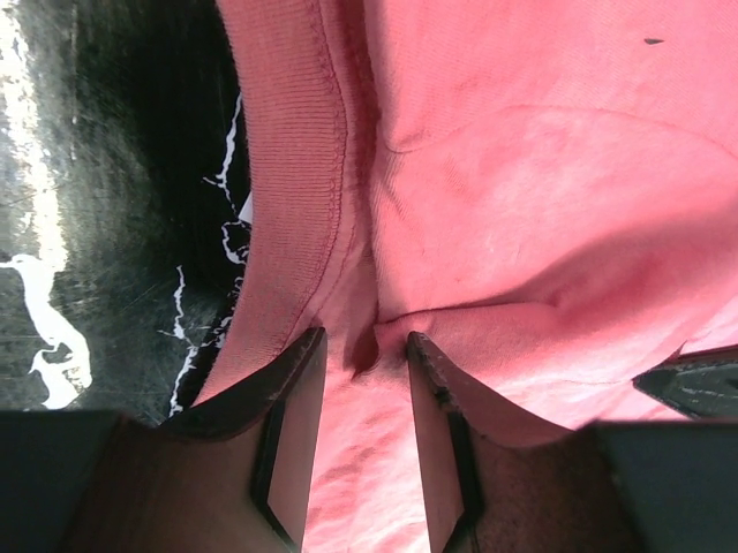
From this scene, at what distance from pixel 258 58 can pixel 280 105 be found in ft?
0.035

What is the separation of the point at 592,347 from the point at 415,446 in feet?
0.305

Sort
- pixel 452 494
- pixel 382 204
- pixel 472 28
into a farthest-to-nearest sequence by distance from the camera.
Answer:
pixel 382 204 > pixel 472 28 > pixel 452 494

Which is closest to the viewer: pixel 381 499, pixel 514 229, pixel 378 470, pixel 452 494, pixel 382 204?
pixel 452 494

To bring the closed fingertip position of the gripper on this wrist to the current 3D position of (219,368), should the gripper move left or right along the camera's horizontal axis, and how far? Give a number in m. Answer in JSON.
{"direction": "left", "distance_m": 0.045}

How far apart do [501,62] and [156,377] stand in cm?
13.0

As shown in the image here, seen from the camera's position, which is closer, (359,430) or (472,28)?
(472,28)

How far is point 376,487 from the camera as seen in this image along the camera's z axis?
0.227 m

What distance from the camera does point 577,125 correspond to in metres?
0.133

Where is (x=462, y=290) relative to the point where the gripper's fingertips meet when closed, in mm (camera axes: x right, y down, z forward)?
(34, -16, 7)

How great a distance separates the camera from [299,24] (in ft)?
0.300

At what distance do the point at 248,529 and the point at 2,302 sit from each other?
8.3 cm

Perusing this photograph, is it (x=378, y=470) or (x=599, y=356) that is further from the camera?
(x=378, y=470)

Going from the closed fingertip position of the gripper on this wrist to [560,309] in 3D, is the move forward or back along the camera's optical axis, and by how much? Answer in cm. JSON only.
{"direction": "forward", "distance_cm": 2.7}

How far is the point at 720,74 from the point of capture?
0.462 feet

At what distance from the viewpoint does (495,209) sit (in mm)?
139

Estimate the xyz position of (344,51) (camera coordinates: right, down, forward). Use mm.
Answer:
(-6, -50, 98)

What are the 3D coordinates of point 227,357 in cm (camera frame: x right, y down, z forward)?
(-4.4, 2.4, 13.8)

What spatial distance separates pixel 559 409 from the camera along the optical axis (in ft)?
0.852

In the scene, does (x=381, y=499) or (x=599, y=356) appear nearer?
(x=599, y=356)

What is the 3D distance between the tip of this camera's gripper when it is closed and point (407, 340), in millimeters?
15

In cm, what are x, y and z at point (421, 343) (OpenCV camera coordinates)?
(1.4, 1.8, 12.9)

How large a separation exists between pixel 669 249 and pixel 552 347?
6.7 cm

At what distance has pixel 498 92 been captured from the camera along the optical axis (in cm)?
11.5

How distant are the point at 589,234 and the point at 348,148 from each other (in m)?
0.105

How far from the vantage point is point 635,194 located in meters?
0.165

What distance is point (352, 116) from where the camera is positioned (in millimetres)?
107
